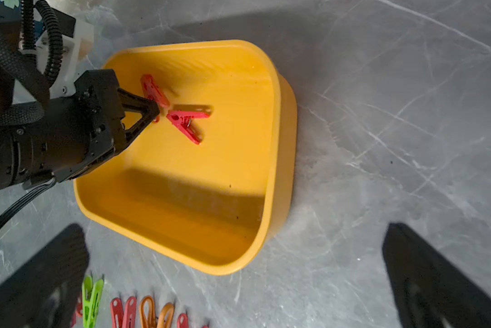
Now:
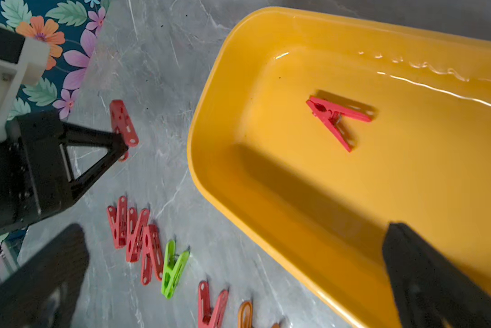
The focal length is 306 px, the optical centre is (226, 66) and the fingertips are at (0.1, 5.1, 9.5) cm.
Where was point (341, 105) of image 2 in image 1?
[190, 110]
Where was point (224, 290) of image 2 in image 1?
[131, 297]
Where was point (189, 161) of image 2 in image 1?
[79, 201]
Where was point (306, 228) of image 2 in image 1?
[177, 215]
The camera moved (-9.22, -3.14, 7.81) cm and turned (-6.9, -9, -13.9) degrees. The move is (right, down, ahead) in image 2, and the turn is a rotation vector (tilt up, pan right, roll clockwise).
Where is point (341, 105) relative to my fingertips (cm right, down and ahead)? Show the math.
In image 1: (190, 110)
Lens distortion: small
Without the rotation = (190, 110) rotated by (6.9, 9, 13.9) degrees = (233, 69)
Shift in x = 233 − 341 = -108 px
Pixels from centre = 233 − 226 = 7 px
Depth = (focal length × move right − pixels from centre × move ahead) / shift = (306 × (-9.22) − 7 × 7.81) / (-108) = (-2821.32 − 54.67) / (-108) = -2875.99 / (-108) = 26.6 cm
Right of the camera ≈ 10.0 cm
Down from the camera ≈ 3.1 cm
From the fingertips = (right, down, depth) − fingertips = (10.0, 3.1, 26.6) − (0.1, 5.1, 9.5) = (9.9, -2.0, 17.1) cm
If I closed now, would that point be between the fingertips? no
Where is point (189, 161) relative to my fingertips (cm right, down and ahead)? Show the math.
In image 1: (79, 201)
Lens distortion: small
Without the rotation = (79, 201) rotated by (6.9, 9, 13.9) degrees = (118, 123)
Shift in x = 118 − 189 = -71 px
Pixels from centre = 118 − 226 = -108 px
Depth = (focal length × move right − pixels from centre × move ahead) / shift = (306 × (-9.22) − (-108) × 7.81) / (-71) = (-2821.32 − (-843.48)) / (-71) = -1977.84 / (-71) = 27.9 cm
Right of the camera ≈ -3.4 cm
Down from the camera ≈ 8.1 cm
From the fingertips = (right, down, depth) − fingertips = (-3.4, 8.1, 27.9) − (0.1, 5.1, 9.5) = (-3.5, 3.0, 18.4) cm
If I closed now, would that point be between the fingertips? no
